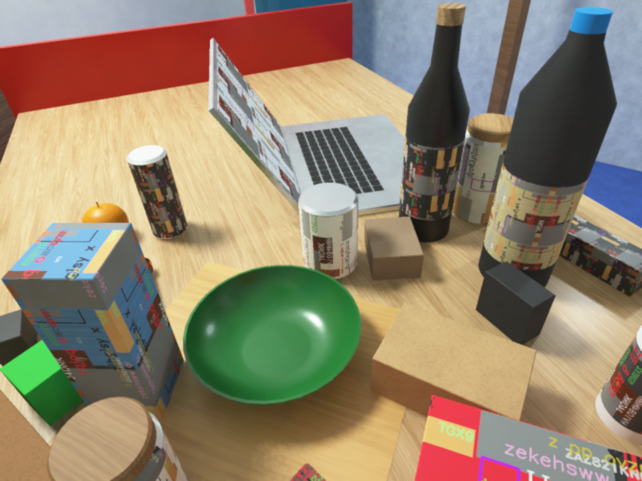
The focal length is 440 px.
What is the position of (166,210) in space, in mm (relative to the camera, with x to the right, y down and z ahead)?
(-223, -44, 631)

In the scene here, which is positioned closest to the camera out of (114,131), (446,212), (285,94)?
(446,212)

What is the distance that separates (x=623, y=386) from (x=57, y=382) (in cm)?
51.9

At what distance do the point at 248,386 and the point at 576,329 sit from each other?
14.72 inches

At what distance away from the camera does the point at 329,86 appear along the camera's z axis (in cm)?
117.0

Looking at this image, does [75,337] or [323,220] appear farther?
[323,220]

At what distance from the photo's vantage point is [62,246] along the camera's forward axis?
1.134ft

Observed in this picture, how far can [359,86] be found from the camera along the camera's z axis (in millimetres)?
1160

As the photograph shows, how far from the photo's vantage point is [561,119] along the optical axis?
1.343ft

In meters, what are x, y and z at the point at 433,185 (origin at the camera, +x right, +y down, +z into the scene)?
(0.148, -0.072, 0.573)

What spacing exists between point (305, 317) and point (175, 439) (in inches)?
7.41

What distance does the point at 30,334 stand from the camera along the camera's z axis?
50.3 centimetres

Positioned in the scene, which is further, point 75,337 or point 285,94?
point 285,94

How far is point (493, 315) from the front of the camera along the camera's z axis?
502 mm

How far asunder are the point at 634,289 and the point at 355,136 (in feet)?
1.805

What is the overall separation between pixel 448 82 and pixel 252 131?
29.6 centimetres

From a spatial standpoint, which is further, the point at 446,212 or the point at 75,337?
the point at 446,212

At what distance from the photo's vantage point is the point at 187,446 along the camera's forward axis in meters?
0.409

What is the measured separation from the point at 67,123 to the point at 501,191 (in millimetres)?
1002

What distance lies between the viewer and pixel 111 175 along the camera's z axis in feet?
2.719

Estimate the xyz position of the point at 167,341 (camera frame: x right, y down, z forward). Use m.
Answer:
(-0.155, 0.103, 0.441)

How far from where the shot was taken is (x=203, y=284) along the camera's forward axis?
58.3cm

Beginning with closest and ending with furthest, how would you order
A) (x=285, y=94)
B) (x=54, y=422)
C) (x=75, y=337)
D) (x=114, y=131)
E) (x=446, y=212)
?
(x=75, y=337)
(x=54, y=422)
(x=446, y=212)
(x=114, y=131)
(x=285, y=94)
